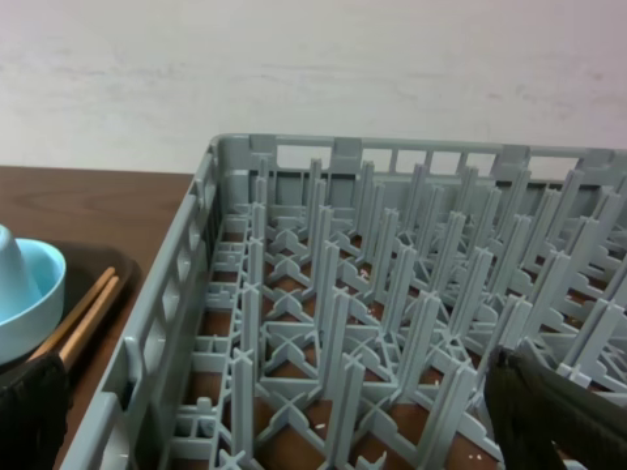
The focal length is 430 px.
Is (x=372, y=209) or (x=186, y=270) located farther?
(x=372, y=209)

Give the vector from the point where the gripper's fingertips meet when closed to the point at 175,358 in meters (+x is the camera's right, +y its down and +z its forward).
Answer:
(-0.075, 0.043, 0.162)

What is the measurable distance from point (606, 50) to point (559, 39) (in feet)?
0.197

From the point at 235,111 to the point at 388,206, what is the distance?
242 mm

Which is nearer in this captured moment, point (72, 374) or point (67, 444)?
point (67, 444)

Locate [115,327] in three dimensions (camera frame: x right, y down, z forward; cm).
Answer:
(-16.2, 7.5, 33.1)

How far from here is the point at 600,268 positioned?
0.457 metres

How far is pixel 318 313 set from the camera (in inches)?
12.96

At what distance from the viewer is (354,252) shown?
0.454m

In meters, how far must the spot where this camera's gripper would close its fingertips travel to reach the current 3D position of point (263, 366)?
0.212

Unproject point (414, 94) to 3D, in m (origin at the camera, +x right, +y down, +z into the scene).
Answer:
(0.129, -0.182, 0.563)

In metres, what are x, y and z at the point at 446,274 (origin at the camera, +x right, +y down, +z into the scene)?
(0.112, 0.034, 0.375)

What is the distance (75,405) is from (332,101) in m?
0.453

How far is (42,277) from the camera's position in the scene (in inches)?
12.76

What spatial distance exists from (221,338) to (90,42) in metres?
0.438

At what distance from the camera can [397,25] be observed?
20.51 inches

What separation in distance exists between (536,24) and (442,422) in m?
0.496

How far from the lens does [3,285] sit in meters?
0.274

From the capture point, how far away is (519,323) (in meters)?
0.302

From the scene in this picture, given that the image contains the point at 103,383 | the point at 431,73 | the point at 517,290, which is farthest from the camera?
the point at 431,73

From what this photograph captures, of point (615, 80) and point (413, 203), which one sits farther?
point (615, 80)

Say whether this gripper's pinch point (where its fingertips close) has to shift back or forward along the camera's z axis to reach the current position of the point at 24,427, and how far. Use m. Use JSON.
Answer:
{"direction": "back", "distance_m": 0.019}

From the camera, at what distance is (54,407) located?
0.280 ft

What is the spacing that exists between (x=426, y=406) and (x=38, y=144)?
60.3 centimetres

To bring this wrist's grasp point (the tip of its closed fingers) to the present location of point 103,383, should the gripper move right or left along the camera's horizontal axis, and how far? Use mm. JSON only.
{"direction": "left", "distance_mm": 77}

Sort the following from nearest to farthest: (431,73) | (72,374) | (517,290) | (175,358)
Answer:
(175,358) < (72,374) < (517,290) < (431,73)

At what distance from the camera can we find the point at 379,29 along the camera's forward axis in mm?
521
